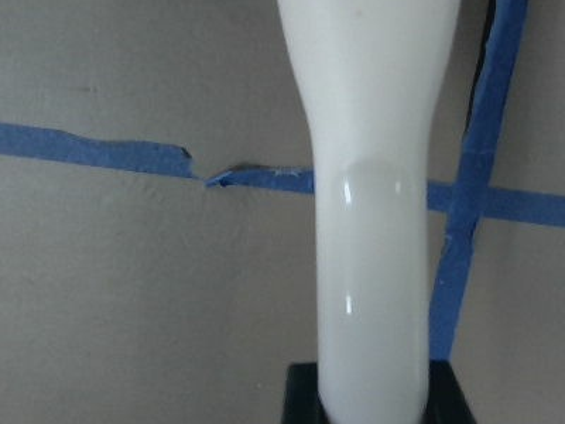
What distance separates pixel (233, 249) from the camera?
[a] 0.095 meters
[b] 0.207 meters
b
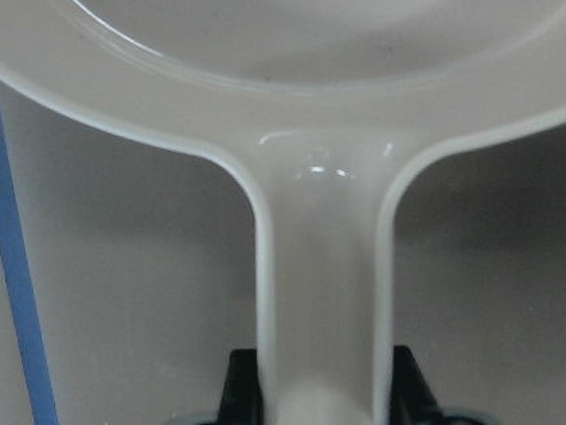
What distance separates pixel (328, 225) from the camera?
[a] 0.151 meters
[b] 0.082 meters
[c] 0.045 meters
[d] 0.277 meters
a
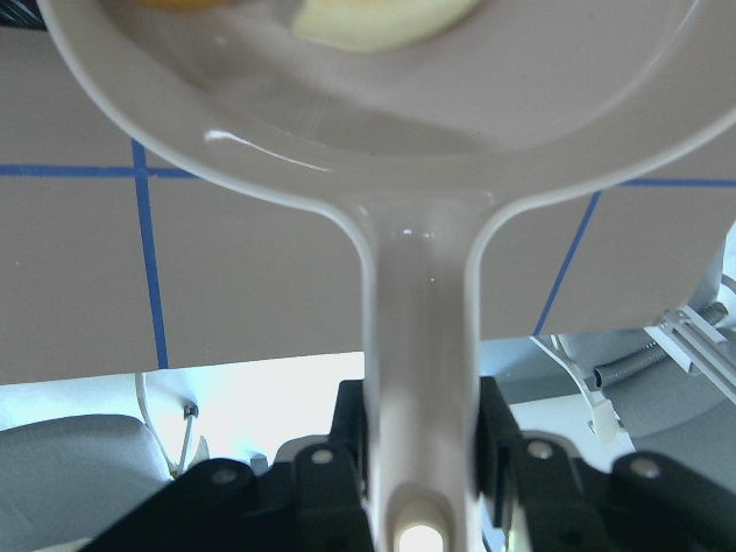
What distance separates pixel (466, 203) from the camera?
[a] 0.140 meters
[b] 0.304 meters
a
